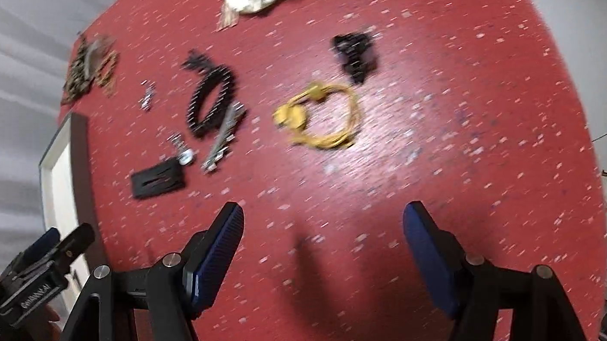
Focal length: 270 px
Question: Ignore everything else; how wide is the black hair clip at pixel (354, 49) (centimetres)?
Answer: 2.5 centimetres

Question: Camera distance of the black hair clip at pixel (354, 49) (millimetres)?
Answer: 169 millimetres

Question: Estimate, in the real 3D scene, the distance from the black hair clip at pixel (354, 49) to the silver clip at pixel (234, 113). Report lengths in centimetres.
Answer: 10.2 centimetres

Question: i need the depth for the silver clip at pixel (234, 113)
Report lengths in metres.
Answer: 0.198 metres

